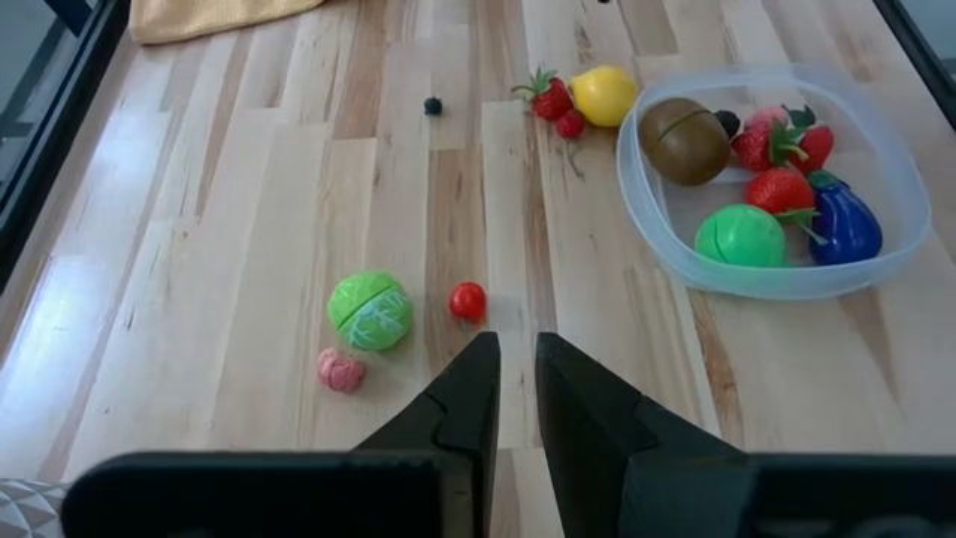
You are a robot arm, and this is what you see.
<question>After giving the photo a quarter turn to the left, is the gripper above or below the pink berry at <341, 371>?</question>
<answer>Above.</answer>
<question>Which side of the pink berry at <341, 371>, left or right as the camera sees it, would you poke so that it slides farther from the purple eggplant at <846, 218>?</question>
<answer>Right.</answer>
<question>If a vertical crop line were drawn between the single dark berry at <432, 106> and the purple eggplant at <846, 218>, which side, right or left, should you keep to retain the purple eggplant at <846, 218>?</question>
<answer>Right.</answer>
